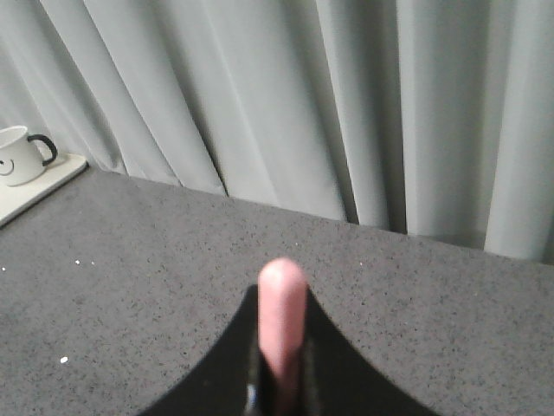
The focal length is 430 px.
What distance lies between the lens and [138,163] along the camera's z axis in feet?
2.371

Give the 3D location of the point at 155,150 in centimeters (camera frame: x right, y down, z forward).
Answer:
(-18.7, -7.5, 67.2)

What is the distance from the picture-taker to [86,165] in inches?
32.79

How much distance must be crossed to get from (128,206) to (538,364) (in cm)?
57.7

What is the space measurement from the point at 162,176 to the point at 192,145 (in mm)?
131

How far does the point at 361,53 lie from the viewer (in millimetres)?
414

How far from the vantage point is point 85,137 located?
769 mm

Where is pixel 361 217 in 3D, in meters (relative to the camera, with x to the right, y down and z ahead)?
(0.109, 0.024, 0.535)

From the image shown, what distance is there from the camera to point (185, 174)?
26.16 inches

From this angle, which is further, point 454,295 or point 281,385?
point 454,295

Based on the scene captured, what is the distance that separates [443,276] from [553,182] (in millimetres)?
134

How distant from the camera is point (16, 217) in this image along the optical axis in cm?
74.2

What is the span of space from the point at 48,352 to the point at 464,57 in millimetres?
524

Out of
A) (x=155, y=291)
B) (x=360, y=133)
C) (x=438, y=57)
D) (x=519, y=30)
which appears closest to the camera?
(x=519, y=30)

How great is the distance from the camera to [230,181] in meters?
0.638

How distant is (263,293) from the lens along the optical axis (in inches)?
3.15

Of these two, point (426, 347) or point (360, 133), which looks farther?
point (360, 133)

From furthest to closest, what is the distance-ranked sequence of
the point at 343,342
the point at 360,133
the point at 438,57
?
the point at 360,133, the point at 438,57, the point at 343,342

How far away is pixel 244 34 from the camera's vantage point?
0.433 metres

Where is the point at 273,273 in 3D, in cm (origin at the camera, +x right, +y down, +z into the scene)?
(0.0, 1.4, 7.9)

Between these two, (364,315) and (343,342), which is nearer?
(343,342)

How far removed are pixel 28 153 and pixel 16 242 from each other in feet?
0.720

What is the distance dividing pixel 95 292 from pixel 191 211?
0.559ft
